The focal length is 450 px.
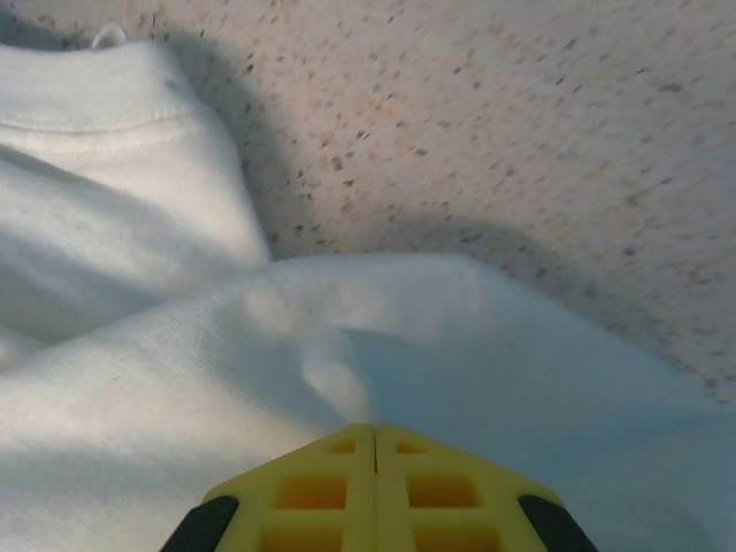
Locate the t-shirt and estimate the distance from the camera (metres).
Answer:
(171,380), 0.093 metres

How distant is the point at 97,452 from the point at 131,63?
0.323ft

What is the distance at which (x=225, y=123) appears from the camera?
0.490ft

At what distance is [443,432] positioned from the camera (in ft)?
0.386

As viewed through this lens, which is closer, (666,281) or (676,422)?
(676,422)

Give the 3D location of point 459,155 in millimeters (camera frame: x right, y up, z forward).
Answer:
(30, 42, 151)

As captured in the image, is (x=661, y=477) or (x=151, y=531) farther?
(x=661, y=477)

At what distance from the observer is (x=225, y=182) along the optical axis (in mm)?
124

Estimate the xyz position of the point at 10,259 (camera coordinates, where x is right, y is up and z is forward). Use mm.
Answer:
(-90, 5, 112)

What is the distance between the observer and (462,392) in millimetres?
119

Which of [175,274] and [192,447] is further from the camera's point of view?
[175,274]

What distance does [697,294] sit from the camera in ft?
0.492

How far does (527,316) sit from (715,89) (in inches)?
4.56

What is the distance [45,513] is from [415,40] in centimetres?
16.6

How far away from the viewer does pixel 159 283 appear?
119 millimetres

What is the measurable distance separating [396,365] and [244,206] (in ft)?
0.197

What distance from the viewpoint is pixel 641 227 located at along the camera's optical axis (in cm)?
15.1

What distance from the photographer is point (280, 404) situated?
9.9 centimetres
